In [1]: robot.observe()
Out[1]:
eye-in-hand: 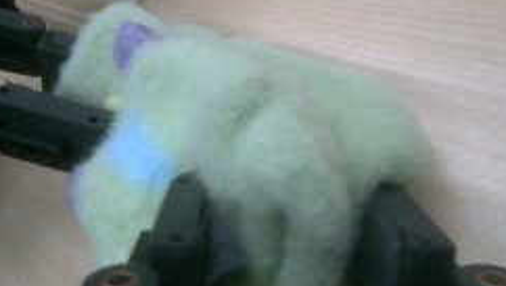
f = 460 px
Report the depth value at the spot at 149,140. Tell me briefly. The camera is 0.102 meters from the spot at 149,140.
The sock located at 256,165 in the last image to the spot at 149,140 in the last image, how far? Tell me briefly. About 0.031 meters apart.
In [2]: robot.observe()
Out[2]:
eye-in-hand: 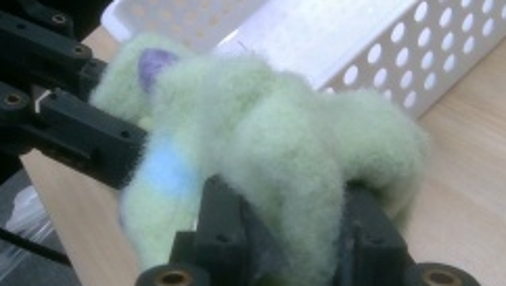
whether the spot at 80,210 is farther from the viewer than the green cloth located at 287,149 yep
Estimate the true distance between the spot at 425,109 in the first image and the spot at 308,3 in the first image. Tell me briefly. The distance is about 0.060 meters.
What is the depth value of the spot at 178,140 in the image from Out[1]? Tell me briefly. About 0.098 meters from the camera.
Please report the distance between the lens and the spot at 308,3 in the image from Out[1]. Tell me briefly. Approximately 0.155 meters.
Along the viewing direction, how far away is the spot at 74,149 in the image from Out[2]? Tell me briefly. Close to 0.143 meters.
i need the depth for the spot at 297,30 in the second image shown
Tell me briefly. 0.362 meters.
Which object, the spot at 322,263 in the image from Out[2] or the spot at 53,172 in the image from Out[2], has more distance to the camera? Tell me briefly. The spot at 53,172 in the image from Out[2], by depth.
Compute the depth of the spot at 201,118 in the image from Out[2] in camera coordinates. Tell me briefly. That's 0.099 meters.
